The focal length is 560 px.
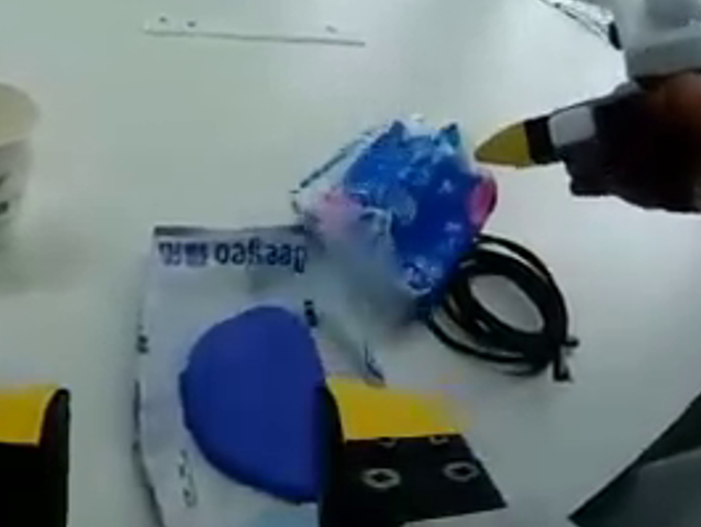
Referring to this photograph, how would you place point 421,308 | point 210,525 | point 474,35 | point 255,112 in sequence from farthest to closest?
point 474,35
point 255,112
point 421,308
point 210,525

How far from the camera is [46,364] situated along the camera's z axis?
0.24 m

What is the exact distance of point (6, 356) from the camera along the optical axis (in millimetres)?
236

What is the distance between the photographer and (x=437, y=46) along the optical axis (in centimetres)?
78.8

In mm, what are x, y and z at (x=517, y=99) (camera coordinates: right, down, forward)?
(237, -209, 725)

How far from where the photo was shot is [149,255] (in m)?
0.32

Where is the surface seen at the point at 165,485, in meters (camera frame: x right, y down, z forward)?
(-0.071, 0.098, 0.217)

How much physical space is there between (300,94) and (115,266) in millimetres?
298

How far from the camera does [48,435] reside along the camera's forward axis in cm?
8.7

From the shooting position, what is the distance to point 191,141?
41.8cm

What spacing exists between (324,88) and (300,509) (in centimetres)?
43.3

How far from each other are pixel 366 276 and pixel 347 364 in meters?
0.06

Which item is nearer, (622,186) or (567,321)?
(622,186)

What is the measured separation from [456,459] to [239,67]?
515 millimetres

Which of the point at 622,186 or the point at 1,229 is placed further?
the point at 622,186

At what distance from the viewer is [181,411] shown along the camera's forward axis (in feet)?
0.81

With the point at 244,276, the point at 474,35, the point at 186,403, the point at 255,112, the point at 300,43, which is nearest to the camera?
the point at 186,403

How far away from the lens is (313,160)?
1.488ft

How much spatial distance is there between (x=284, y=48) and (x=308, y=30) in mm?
92

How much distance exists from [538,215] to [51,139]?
0.43 m

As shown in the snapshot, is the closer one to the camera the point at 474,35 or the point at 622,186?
the point at 622,186

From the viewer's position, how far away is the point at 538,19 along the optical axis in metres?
1.21

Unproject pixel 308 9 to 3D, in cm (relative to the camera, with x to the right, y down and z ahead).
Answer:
(-5.0, -35.8, 74.0)
